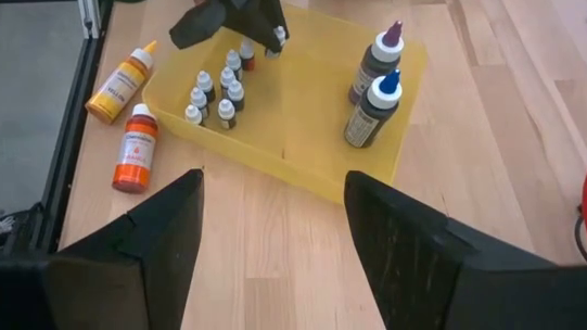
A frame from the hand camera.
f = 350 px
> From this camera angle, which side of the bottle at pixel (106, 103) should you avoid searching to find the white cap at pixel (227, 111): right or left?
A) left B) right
A
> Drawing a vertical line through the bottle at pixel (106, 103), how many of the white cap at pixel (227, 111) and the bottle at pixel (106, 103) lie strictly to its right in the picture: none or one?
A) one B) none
A
